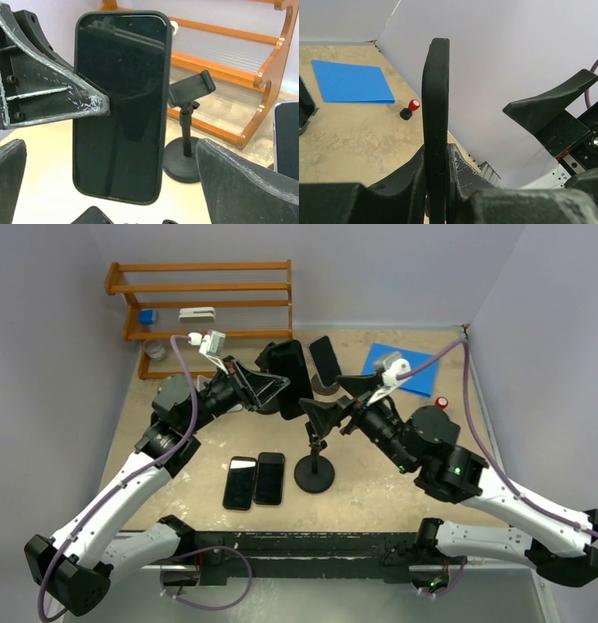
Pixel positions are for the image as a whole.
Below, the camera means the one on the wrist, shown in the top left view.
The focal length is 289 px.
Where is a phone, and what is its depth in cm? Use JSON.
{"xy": [121, 106], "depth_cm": 22.0}
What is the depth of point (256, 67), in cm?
62.5
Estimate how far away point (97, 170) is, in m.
0.234
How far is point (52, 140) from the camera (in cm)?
74.4
